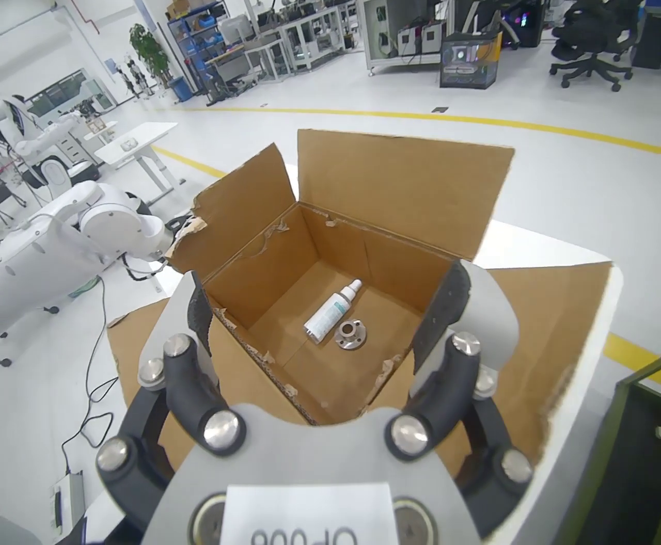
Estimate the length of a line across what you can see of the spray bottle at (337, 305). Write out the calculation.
True span ≈ 13.7 cm
Edge pixels: (309, 336), (360, 281)
Span in the image = sqrt((360 - 309)^2 + (336 - 281)^2) = 75 px
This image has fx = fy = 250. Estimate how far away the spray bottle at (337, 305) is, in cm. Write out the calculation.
Depth = focal length * true span / span in the image = 250 * 13.7 / 75 = 45.7 cm
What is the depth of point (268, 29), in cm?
417.0
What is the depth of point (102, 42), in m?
4.950
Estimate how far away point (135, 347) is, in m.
0.271
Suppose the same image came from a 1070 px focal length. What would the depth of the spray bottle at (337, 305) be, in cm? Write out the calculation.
Depth = focal length * true span / span in the image = 1070 * 13.7 / 75 = 195.5 cm
